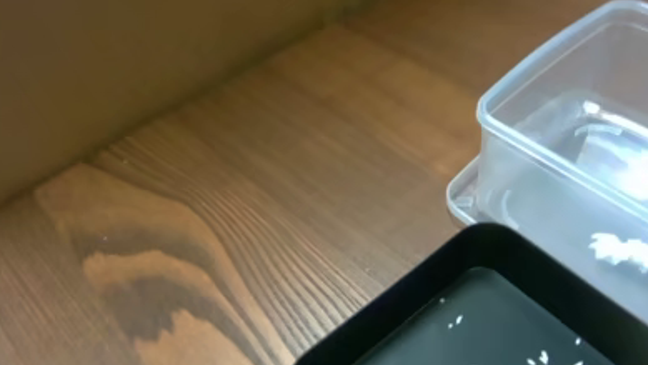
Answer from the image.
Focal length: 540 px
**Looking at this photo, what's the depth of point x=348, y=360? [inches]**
roughly 13.5 in

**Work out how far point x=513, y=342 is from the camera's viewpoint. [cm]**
roughly 34.8 cm

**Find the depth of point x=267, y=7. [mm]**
roughly 592 mm

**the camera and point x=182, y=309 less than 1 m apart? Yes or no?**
yes

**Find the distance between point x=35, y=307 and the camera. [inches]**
roughly 16.2 in

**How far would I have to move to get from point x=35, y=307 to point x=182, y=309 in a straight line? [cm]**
roughly 12.0 cm

